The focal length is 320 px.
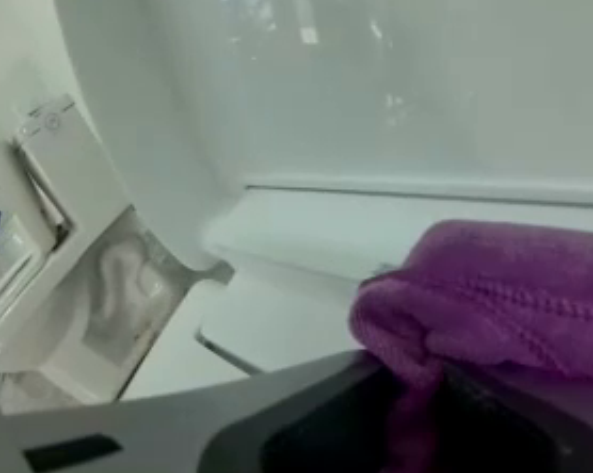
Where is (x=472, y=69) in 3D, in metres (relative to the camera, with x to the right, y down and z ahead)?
(0.057, -0.058, 0.089)

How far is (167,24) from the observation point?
17.4 cm

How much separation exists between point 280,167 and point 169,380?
14.9 centimetres

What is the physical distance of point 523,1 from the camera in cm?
6.4

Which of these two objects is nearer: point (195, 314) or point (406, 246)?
point (406, 246)

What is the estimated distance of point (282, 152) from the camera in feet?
0.59

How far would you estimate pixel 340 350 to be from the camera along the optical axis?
152mm

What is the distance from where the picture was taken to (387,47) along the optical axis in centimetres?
10.5

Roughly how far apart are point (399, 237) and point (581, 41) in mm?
100

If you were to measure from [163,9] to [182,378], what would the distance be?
0.704 ft

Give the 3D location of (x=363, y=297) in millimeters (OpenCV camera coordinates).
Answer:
(23, 22, 112)

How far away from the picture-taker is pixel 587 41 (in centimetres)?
5.7

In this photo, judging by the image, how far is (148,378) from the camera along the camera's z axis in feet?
0.71

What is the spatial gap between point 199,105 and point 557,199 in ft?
0.67

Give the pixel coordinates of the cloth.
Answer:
(579, 310)

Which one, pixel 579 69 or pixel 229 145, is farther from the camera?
pixel 229 145

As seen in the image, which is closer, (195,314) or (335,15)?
(335,15)

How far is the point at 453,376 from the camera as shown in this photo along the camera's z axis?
8.3 cm
